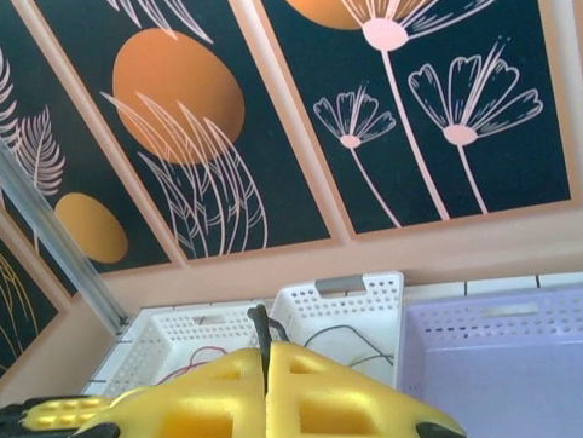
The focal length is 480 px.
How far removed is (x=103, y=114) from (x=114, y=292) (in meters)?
0.458

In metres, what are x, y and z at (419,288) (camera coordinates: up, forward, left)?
(-0.114, 0.812, -0.209)

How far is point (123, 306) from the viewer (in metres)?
1.101

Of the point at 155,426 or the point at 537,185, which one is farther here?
the point at 537,185

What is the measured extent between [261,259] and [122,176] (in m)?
0.302

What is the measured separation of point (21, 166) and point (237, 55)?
54.6 cm

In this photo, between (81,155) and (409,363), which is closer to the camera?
(409,363)

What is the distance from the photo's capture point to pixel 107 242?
0.986 m

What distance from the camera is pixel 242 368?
81 millimetres

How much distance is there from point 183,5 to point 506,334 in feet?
2.038

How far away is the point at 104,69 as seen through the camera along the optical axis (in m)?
0.739

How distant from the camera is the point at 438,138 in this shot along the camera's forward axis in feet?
2.199

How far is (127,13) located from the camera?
0.672 m

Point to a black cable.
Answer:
(258, 324)

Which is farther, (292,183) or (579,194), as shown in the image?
(292,183)

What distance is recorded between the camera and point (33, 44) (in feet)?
2.442

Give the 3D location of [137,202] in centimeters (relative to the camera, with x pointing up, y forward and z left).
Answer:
(3.1, 89.4, 29.5)

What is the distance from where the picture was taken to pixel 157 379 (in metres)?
0.860
